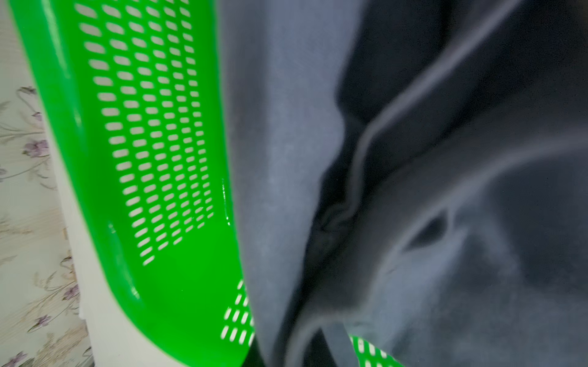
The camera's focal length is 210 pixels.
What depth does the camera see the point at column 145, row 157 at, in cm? It's roughly 12.7 cm from the lens.
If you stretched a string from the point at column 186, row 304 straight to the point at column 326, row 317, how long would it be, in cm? roughly 12.8 cm
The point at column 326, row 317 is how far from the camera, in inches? Approximately 2.7 in.
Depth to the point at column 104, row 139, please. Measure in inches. That's 4.2 in.
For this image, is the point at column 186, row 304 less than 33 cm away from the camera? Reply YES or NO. YES
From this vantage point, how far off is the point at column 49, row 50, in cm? About 8.7 cm from the camera.
